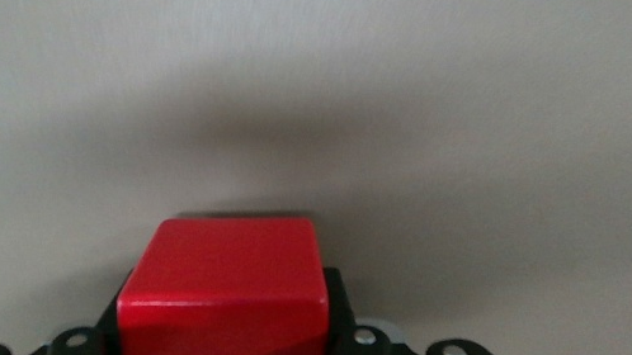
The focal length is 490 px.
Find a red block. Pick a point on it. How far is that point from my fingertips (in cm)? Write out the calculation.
Where the fingertips would meet: at (233, 294), depth ≈ 16.4 cm
Red block: at (222, 304), depth ≈ 11.3 cm
Forward = object depth - fingertip depth = 11.3 - 16.4 = -5.1 cm
Right of the fingertips ≈ 0.1 cm
Down from the fingertips ≈ -1.7 cm
Straight-line distance = sqrt(forward^2 + right^2 + down^2) = sqrt((-5.1)^2 + 0.1^2 + (-1.7)^2) = 5.4 cm
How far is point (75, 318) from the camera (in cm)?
17.7
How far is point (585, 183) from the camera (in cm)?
16.7
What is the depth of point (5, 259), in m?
0.17
